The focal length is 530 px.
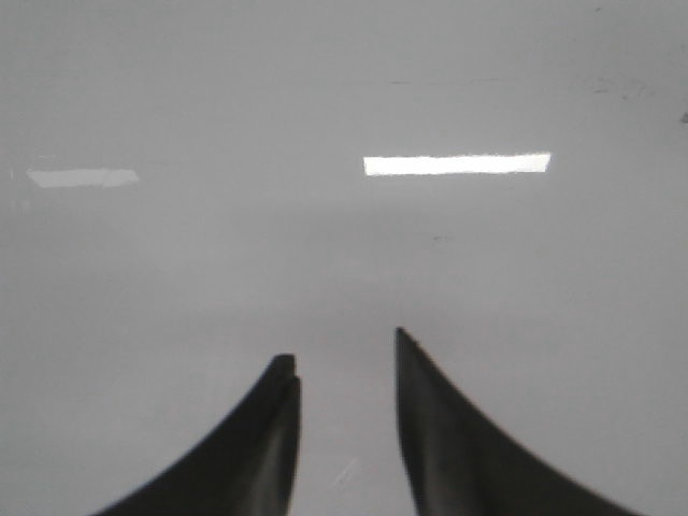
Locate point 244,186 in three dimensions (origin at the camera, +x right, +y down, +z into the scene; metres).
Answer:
(-0.064, -0.040, 0.356)

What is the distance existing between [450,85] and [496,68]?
3.2cm

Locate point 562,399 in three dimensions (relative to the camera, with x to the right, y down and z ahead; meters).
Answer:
(0.134, 0.093, 0.321)

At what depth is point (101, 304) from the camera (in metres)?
0.35

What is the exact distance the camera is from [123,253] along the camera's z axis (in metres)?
0.36

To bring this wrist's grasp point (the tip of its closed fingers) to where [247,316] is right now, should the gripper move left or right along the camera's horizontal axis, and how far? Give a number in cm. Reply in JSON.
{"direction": "left", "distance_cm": 6.3}

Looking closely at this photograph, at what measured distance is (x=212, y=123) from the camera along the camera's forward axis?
362mm

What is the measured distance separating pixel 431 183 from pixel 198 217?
15.7 centimetres

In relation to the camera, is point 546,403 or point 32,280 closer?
point 546,403

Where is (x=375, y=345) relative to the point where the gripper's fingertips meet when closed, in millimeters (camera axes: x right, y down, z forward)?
(19, 31, 218)

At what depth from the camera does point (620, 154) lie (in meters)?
0.34

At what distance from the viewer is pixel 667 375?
320mm

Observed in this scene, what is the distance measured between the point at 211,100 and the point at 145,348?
0.563ft

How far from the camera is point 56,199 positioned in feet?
1.20

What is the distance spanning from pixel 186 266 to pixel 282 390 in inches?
10.79

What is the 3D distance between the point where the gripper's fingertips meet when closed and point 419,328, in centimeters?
22.3

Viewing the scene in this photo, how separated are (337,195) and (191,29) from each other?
155mm

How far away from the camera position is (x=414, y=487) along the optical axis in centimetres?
10.1

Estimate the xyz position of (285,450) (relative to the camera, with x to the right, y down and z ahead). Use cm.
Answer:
(-1.0, 3.6, 9.3)

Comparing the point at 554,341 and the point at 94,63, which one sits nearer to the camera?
the point at 554,341

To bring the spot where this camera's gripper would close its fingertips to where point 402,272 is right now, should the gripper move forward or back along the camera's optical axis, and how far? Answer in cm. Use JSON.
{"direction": "forward", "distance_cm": 22.4}

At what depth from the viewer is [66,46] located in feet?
1.23

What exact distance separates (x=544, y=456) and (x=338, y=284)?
0.16 metres

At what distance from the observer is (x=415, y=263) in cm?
34.0
